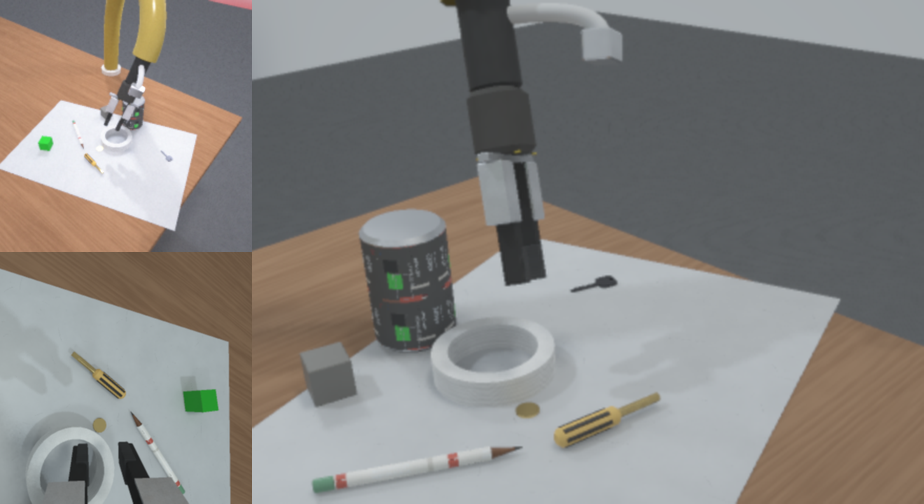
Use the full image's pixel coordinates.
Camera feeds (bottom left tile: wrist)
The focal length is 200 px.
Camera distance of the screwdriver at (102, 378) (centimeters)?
25.8 centimeters
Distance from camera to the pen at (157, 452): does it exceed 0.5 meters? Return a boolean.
false
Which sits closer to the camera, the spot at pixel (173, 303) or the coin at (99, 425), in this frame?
the coin at (99, 425)
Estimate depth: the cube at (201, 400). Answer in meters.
0.320 meters
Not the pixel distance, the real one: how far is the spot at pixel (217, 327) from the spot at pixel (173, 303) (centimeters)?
10.7 centimeters
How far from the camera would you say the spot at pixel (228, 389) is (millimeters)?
407 millimeters
